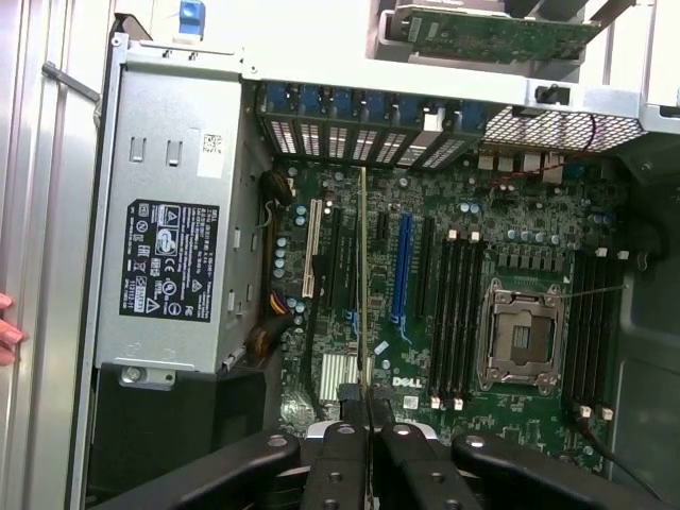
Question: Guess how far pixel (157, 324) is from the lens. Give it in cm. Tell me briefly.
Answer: The camera is separated from pixel (157, 324) by 22.9 cm.

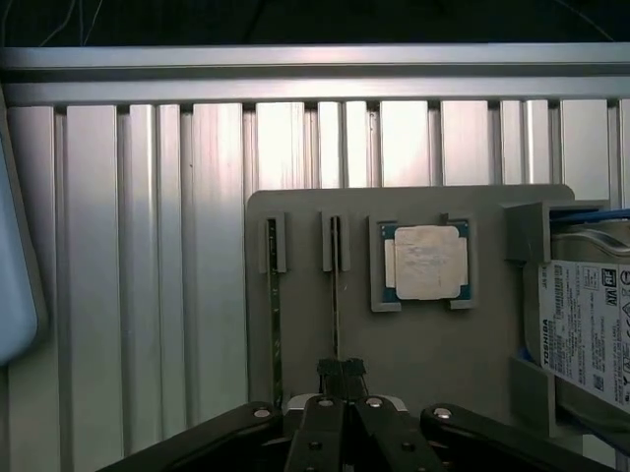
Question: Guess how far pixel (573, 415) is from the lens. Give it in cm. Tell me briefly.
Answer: The camera is separated from pixel (573, 415) by 19.5 cm.

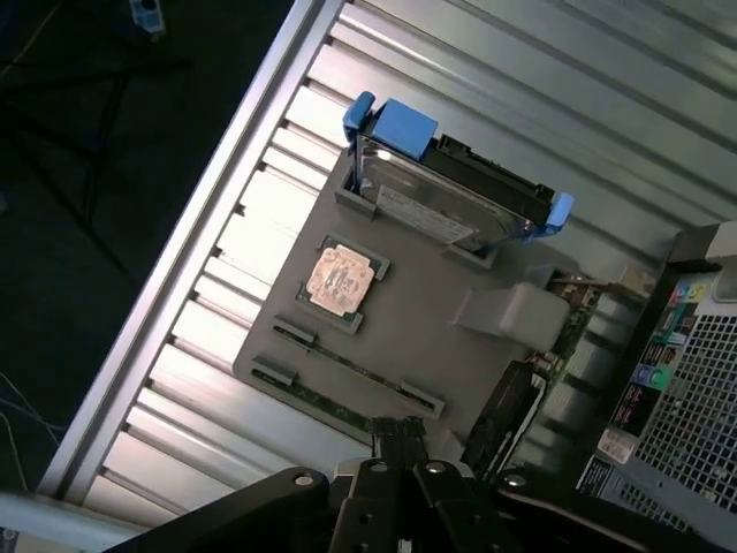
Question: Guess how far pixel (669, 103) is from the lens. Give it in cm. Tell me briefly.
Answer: The camera is separated from pixel (669, 103) by 37.9 cm.

